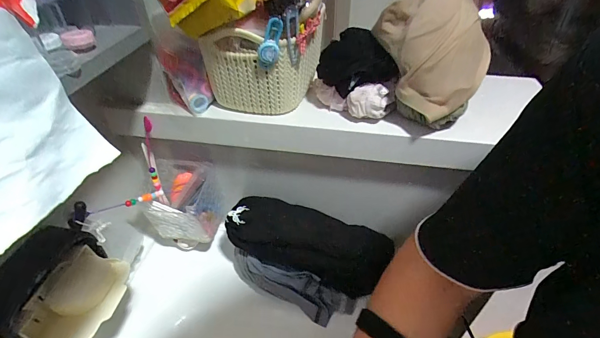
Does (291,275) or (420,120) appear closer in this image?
(420,120)

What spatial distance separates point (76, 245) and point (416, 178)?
0.438 meters

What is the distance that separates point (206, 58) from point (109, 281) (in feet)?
0.957

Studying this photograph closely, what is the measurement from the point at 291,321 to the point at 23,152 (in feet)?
1.426

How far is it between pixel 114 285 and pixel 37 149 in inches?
11.47

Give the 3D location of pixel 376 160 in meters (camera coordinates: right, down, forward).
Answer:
(0.101, -0.011, 0.437)

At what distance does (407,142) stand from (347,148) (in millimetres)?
73

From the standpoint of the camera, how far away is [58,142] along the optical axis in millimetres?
176

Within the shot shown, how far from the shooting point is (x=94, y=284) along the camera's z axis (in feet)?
1.265

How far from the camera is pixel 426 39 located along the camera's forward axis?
34.7 centimetres

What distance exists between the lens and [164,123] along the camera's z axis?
0.446 metres

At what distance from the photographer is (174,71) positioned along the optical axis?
0.422 metres

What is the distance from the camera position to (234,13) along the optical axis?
1.101 feet

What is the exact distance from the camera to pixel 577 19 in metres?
0.485

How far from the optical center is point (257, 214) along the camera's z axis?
49.7cm

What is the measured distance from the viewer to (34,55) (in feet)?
0.547

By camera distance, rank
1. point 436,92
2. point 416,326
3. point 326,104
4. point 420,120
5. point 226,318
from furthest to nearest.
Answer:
1. point 226,318
2. point 326,104
3. point 420,120
4. point 436,92
5. point 416,326

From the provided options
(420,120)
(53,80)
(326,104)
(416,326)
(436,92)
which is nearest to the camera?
(53,80)

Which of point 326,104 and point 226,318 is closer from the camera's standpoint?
point 326,104

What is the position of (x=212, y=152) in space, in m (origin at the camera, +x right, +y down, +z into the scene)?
(-0.128, -0.024, 0.488)

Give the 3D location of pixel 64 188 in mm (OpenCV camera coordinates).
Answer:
(-124, 10, 175)

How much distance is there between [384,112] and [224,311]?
365 millimetres

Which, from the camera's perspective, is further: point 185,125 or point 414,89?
point 185,125
